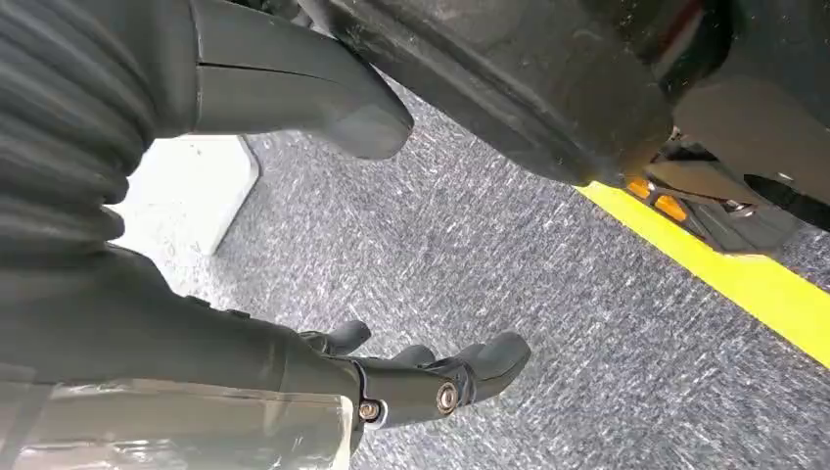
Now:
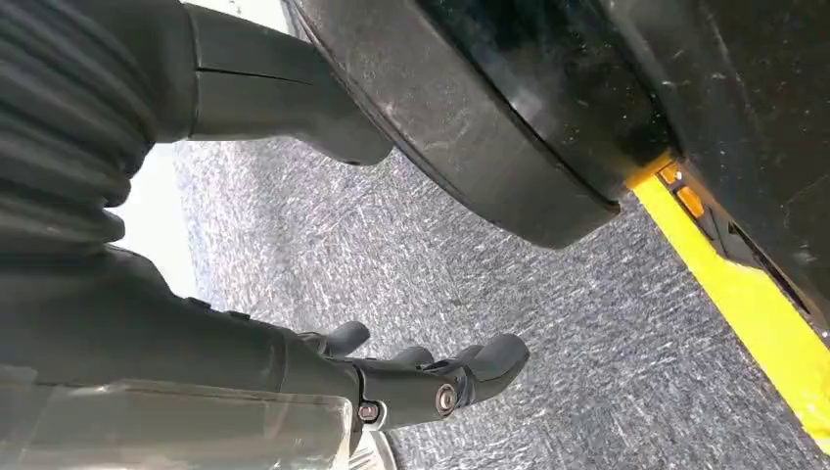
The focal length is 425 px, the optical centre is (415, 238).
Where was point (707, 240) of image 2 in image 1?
[699, 240]
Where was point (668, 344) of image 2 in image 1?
[704, 355]
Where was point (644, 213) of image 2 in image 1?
[631, 233]
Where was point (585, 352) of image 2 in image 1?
[623, 389]
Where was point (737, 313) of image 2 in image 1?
[756, 303]
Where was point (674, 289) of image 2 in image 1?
[687, 297]
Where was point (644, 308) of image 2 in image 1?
[665, 326]
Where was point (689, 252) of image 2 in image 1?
[686, 256]
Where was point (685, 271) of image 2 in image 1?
[691, 277]
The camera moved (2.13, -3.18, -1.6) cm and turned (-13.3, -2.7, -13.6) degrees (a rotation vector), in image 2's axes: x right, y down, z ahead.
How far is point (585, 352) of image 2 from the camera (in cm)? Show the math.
Same point in image 1: (623, 389)
Lens distortion: small
With the camera's turn undone = (623, 389) rotated by (13.3, 2.7, 13.6) degrees = (605, 332)
Disparity in x = 605 - 585 = 20 px
Pixels from centre = 605 - 415 = 190 px
Depth = (focal length × move right - pixels from centre × move ahead) / disparity = (425 × 2.13 - 190 × (-1.6)) / 20 = (905.25 - (-304)) / 20 = 1209.25 / 20 = 60.5 cm
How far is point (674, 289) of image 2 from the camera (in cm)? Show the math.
Same point in image 1: (687, 297)
Lens distortion: small
With the camera's turn undone = (687, 297) rotated by (13.3, 2.7, 13.6) degrees = (699, 264)
Disparity in x = 699 - 674 = 25 px
Pixels from centre = 699 - 415 = 284 px
Depth = (focal length × move right - pixels from centre × move ahead) / disparity = (425 × 2.13 - 284 × (-1.6)) / 25 = (905.25 - (-454.4)) / 25 = 1359.65 / 25 = 54.4 cm
